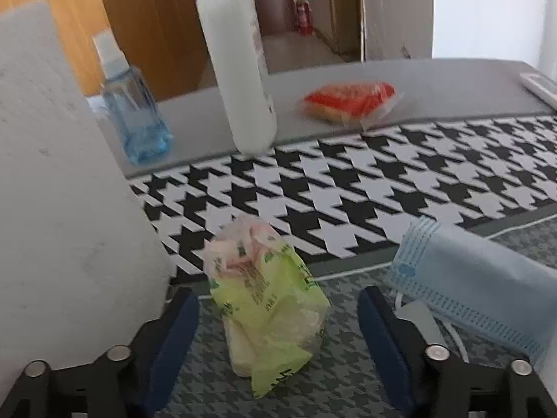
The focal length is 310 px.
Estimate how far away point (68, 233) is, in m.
0.092
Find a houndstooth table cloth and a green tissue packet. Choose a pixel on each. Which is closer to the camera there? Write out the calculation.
Houndstooth table cloth: at (375, 183), depth ≈ 20.3 cm
Green tissue packet: at (270, 304), depth ≈ 12.5 cm
Compare the depths: 12.5 < 20.3
Closer: green tissue packet
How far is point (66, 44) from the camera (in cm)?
92.7
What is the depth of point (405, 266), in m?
0.131
